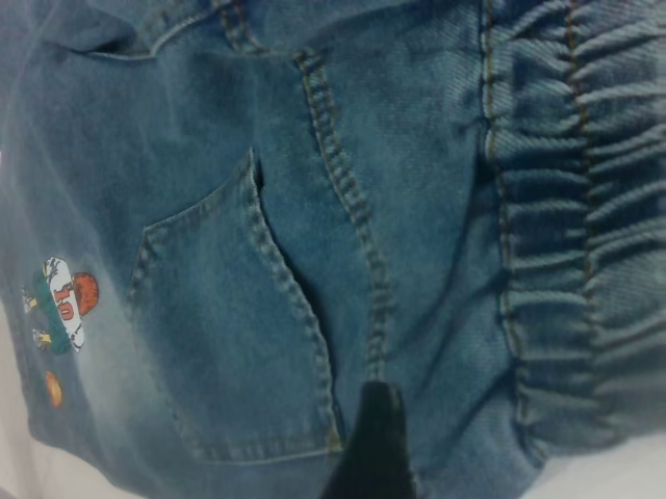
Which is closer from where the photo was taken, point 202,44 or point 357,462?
point 357,462

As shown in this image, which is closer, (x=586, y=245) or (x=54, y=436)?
(x=586, y=245)

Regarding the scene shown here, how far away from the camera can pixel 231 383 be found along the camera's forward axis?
0.264 m

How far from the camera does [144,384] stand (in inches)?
12.59

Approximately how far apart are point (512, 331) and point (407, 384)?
0.041 m

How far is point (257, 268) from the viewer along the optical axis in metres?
0.235

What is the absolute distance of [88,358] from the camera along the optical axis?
0.370 meters

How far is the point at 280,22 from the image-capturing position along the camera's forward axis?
0.574 feet

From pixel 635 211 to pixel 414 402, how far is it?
8.0 cm

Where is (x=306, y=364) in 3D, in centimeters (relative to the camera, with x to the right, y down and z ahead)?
(-0.8, 4.0, 23.2)

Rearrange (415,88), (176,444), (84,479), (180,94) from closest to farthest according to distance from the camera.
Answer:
(415,88) < (180,94) < (176,444) < (84,479)

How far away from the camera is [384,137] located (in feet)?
0.589

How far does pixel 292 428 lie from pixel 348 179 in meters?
0.103

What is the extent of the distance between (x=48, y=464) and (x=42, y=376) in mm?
93

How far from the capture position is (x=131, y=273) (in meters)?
0.307

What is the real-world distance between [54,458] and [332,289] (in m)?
0.381

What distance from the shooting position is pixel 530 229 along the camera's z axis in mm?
150

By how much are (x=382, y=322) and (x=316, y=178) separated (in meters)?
0.052

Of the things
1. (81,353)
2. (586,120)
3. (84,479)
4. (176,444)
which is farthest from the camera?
(84,479)

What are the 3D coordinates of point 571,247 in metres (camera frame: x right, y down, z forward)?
(0.055, -0.002, 0.145)

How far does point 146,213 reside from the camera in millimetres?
295

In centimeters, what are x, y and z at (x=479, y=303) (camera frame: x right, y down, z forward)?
(3.9, 1.2, 16.3)

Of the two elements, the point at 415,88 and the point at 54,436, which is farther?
the point at 54,436
